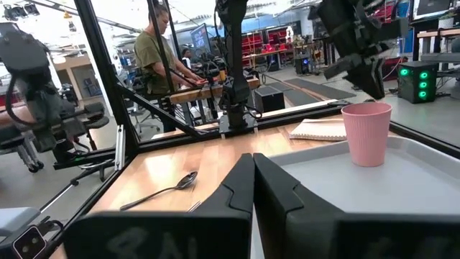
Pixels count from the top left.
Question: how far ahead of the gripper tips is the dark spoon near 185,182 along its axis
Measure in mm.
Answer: About 346 mm, forward only.

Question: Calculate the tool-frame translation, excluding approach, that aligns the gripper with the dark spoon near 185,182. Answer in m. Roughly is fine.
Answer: Shift 0.11 m to the left and 0.23 m down.

